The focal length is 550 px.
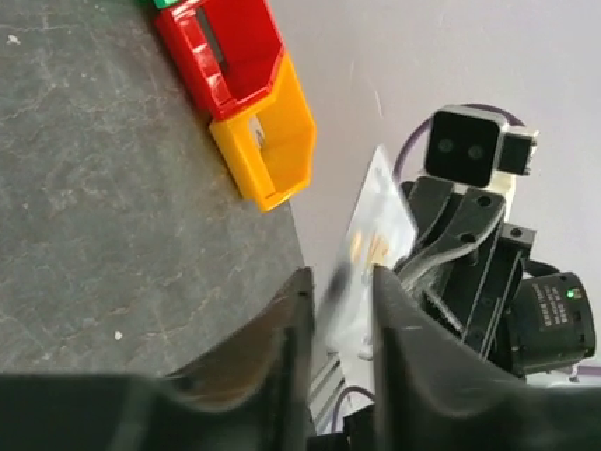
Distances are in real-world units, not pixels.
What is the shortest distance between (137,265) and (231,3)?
377mm

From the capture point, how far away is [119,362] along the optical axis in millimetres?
383

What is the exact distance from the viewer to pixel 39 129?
0.362 m

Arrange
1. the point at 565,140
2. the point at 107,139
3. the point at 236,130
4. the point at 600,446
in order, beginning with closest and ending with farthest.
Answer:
the point at 600,446
the point at 107,139
the point at 236,130
the point at 565,140

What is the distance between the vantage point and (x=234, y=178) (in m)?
0.633

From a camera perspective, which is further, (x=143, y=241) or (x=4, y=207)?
(x=143, y=241)

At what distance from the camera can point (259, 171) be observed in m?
0.618

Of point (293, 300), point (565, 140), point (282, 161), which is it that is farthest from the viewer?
point (565, 140)

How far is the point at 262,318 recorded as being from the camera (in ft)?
0.373

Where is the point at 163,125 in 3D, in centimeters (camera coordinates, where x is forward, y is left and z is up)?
(51.9, 12.7, 9.3)

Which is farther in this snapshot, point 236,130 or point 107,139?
point 236,130

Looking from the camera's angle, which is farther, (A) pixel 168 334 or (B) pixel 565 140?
(B) pixel 565 140

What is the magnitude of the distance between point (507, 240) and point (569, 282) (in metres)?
0.075

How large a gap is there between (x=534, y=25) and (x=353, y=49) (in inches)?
10.71

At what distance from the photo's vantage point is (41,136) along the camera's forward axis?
0.362 meters

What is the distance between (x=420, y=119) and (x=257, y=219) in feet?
1.022

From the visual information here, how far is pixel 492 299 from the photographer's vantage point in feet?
0.910

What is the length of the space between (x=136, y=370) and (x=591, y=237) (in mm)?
661

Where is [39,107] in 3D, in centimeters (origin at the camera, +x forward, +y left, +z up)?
(36.6, 16.8, 7.7)

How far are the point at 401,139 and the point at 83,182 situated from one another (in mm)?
543

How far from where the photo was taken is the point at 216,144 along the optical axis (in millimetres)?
622

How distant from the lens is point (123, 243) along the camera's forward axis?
420 millimetres

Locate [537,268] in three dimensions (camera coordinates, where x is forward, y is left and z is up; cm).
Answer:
(34.7, -15.5, -2.8)
